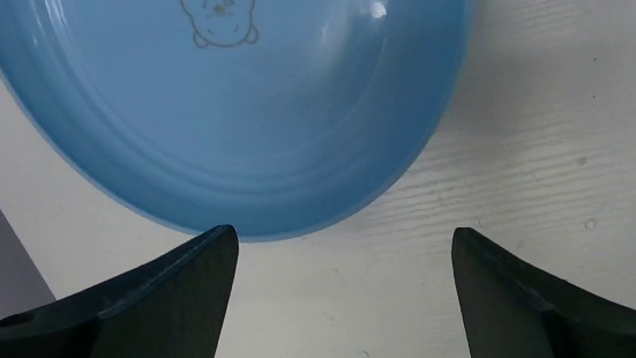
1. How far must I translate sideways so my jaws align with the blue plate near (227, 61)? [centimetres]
My estimate is 5.3 cm to the left.
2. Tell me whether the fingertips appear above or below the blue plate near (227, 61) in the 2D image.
In the 2D image, the fingertips are below the blue plate near (227, 61).
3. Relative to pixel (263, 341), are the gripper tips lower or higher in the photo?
In the photo, the gripper tips appear higher than pixel (263, 341).
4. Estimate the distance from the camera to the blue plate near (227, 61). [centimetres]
Estimated at 19.5 cm.
